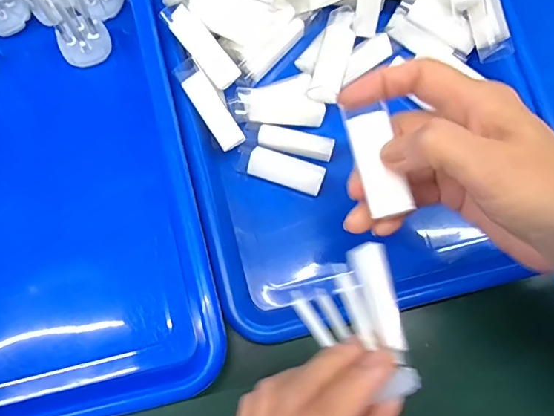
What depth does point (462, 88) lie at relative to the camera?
0.733 feet

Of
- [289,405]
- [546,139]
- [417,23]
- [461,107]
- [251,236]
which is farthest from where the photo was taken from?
[417,23]

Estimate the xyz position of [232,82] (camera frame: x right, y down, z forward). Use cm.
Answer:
(-3.3, -9.1, 33.0)

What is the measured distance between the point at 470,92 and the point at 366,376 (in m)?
0.147

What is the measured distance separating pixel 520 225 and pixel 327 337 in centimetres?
10.5

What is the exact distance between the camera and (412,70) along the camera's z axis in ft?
0.772

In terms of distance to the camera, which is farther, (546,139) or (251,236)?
(251,236)

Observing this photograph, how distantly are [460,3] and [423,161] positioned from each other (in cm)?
18.4

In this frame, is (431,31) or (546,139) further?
(431,31)

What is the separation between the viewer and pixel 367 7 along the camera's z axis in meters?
0.338

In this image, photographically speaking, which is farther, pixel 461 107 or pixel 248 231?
pixel 248 231

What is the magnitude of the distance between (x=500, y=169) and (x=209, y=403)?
0.744 feet

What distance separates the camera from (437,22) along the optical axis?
1.123ft

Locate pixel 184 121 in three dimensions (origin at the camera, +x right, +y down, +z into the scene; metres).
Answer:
(-0.066, -0.059, 0.309)

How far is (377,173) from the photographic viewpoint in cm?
22.9

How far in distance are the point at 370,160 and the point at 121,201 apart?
0.796 feet

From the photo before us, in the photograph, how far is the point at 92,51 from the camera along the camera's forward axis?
320 mm

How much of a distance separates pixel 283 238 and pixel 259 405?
144 mm

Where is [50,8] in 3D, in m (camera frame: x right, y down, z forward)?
(-0.164, -0.141, 0.323)

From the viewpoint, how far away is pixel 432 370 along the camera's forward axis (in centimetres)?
36.2

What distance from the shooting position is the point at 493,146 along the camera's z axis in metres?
0.197

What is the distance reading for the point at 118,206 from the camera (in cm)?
38.2

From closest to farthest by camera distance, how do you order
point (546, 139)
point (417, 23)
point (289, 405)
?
point (289, 405)
point (546, 139)
point (417, 23)
